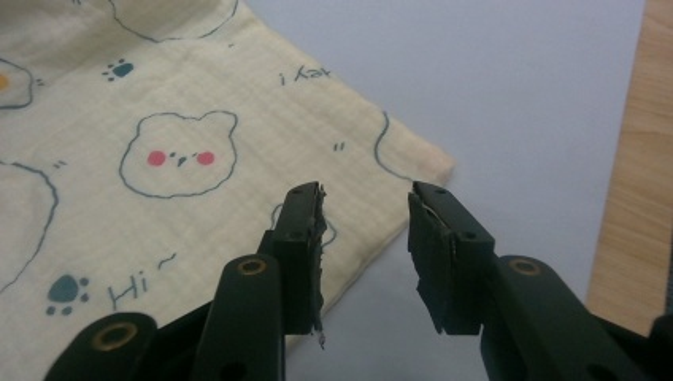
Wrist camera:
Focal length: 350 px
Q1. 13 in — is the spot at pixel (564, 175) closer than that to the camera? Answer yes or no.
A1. yes

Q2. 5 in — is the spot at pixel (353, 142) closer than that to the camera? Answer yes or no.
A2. no

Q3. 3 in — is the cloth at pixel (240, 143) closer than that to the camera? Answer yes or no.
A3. no

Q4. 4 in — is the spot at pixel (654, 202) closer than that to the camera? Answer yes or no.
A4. no

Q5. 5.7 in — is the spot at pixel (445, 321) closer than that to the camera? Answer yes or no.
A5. yes

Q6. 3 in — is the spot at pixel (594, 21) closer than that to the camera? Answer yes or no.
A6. no

